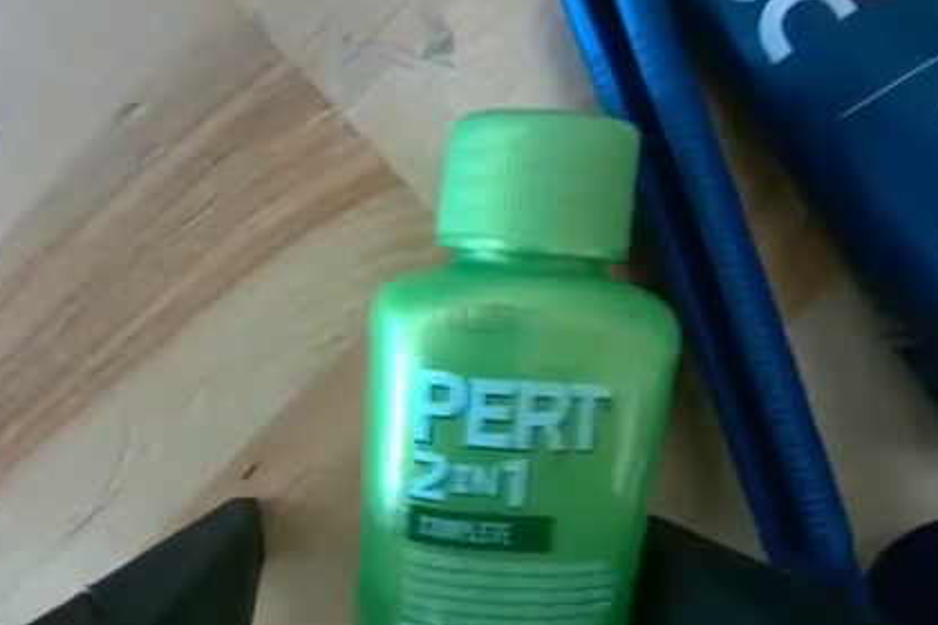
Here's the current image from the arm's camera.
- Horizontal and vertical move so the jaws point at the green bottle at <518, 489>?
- Right: 0.6 centimeters, up: 2.0 centimeters.
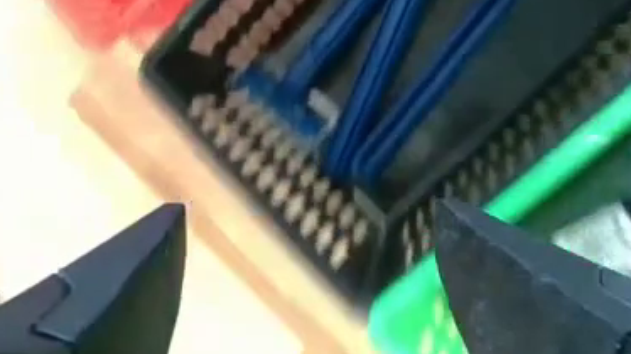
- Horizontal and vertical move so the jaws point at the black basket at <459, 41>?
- Right: 5.6 centimeters, up: 2.0 centimeters.
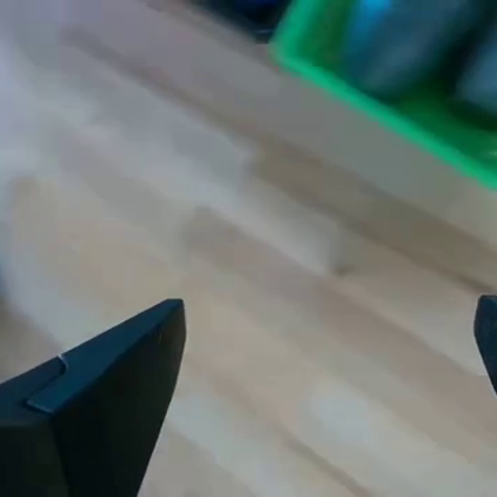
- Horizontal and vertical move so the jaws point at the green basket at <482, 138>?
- Right: 7.5 centimeters, up: 2.9 centimeters.
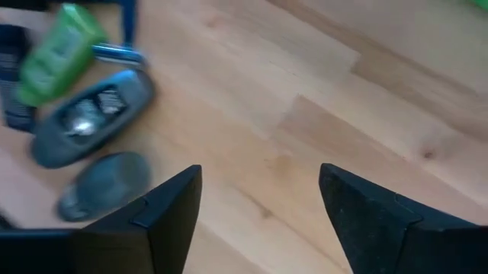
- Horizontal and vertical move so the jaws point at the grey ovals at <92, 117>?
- Left: 12.6 centimeters, up: 0.3 centimeters.
